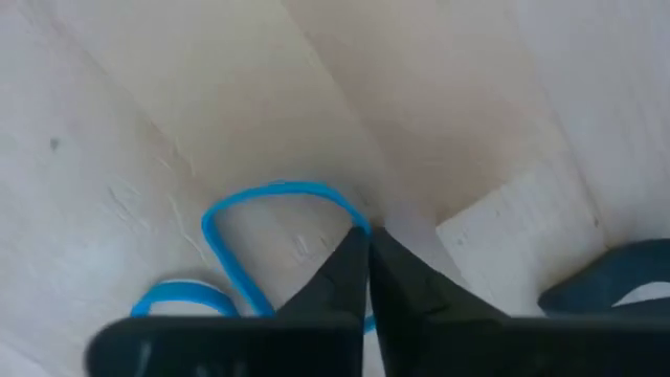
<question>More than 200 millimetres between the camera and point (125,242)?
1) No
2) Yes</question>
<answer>1) No</answer>
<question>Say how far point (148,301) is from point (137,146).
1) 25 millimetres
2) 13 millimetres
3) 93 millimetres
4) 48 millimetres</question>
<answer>4) 48 millimetres</answer>
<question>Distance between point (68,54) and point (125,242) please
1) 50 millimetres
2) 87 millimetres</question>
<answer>1) 50 millimetres</answer>
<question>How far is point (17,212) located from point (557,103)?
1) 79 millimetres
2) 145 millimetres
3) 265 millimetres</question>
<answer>2) 145 millimetres</answer>
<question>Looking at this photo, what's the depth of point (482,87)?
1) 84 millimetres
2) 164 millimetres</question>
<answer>1) 84 millimetres</answer>
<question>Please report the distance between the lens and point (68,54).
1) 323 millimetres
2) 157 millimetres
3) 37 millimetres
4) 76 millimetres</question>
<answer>4) 76 millimetres</answer>
